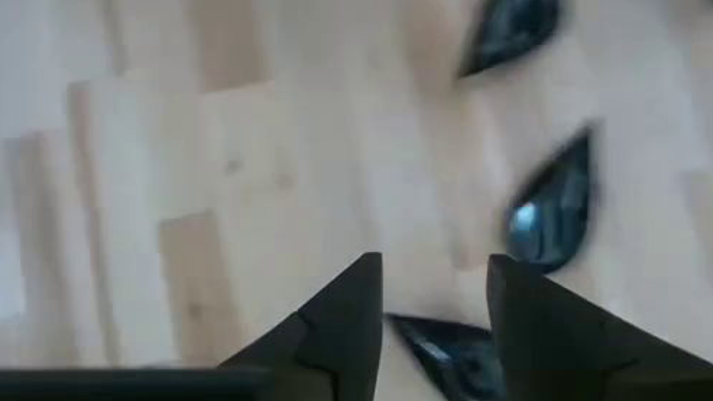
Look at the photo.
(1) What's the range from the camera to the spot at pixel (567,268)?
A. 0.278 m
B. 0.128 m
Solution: A
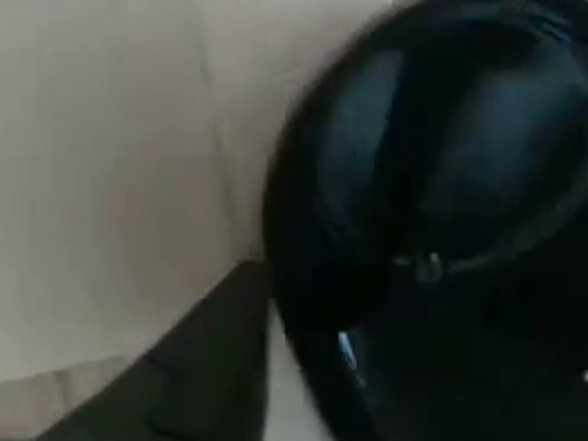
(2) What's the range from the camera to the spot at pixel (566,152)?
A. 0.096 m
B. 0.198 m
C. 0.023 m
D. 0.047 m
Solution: A
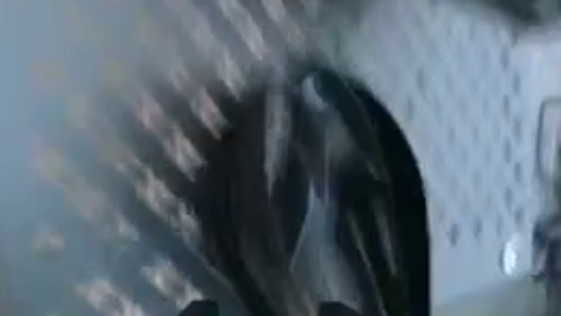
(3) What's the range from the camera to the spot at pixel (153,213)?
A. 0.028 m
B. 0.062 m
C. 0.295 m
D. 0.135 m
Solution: D
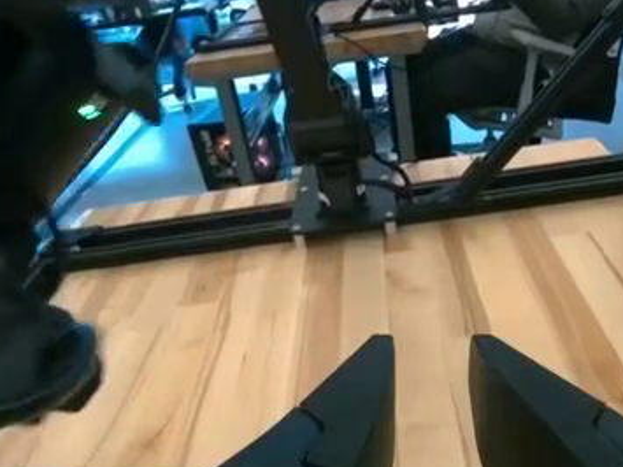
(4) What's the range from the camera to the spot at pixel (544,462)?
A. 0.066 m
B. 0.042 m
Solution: A
